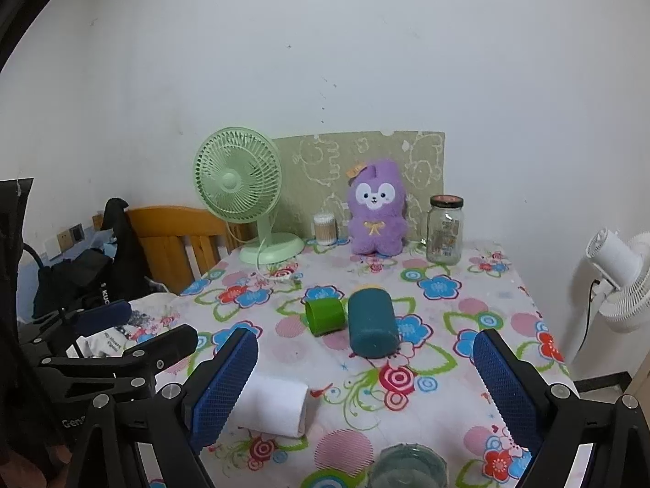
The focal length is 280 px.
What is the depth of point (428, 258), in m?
0.627
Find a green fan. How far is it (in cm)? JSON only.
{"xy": [238, 173], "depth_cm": 52.5}
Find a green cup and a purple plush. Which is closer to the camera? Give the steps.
Green cup: at (324, 314), depth ~ 39.7 cm
Purple plush: at (378, 227), depth ~ 63.9 cm
Comparison: 39.7 < 63.9
Closer: green cup
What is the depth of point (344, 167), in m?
0.708
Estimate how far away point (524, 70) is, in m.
0.522
